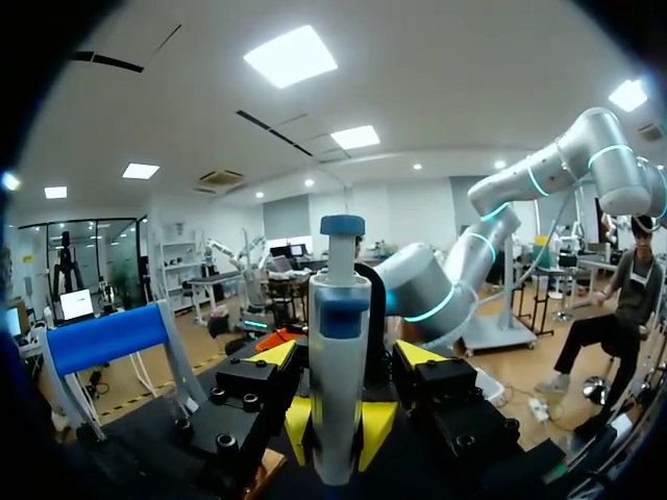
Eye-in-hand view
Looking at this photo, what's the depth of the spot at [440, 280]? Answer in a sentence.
That's 0.30 meters.
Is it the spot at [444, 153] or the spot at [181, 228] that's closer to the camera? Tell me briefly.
The spot at [444, 153], it seems.
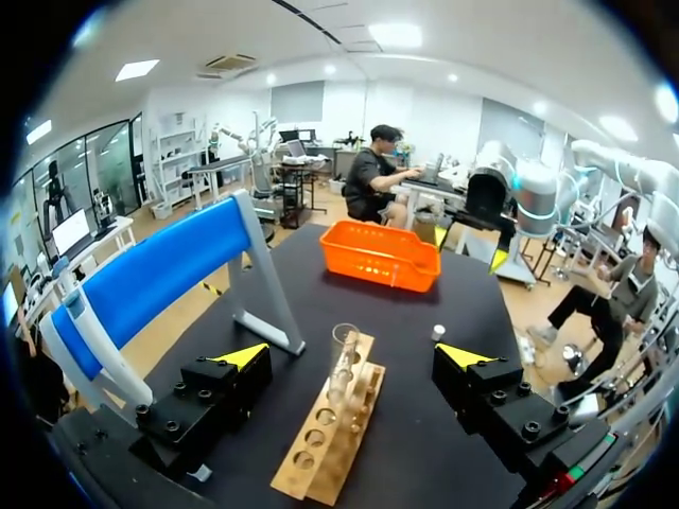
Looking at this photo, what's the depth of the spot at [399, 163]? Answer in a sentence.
That's 3.42 meters.
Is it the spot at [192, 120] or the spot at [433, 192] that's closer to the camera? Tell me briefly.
The spot at [433, 192], it seems.
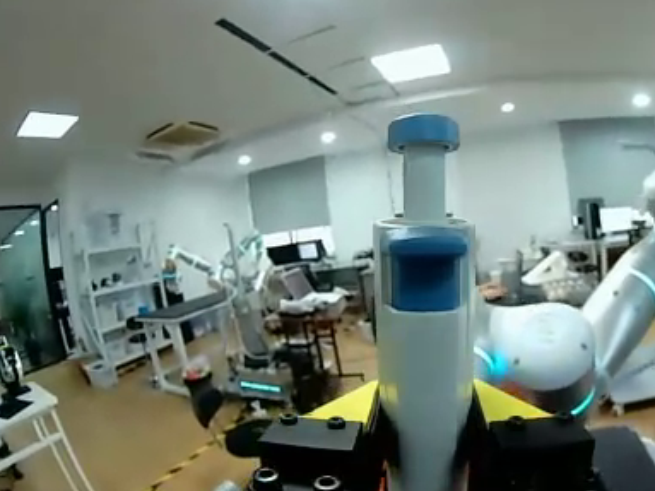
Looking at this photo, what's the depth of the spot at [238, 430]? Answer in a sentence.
That's 1.62 meters.
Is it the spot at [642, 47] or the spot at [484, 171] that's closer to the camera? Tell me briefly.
The spot at [642, 47], it seems.
